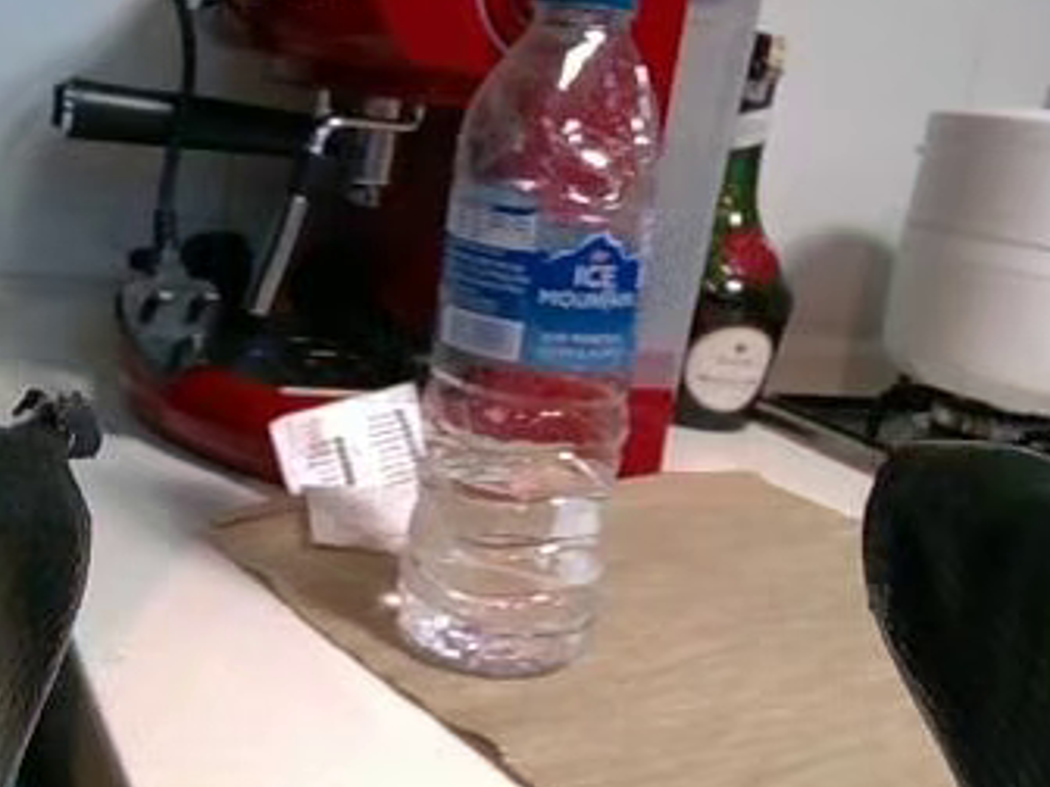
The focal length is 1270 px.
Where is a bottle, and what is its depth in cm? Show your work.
Location: (535, 363)
Edges: (441, 293), (638, 324)
Span in the image = √((638 − 441)² + (324 − 293)²) = 199 px
Physical span ≈ 5.9 cm
Depth = focal length × physical span ÷ span in the image = 1270 × 5.9 ÷ 199 = 37.7 cm
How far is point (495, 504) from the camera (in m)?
0.385
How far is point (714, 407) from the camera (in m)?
0.780
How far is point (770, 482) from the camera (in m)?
0.671
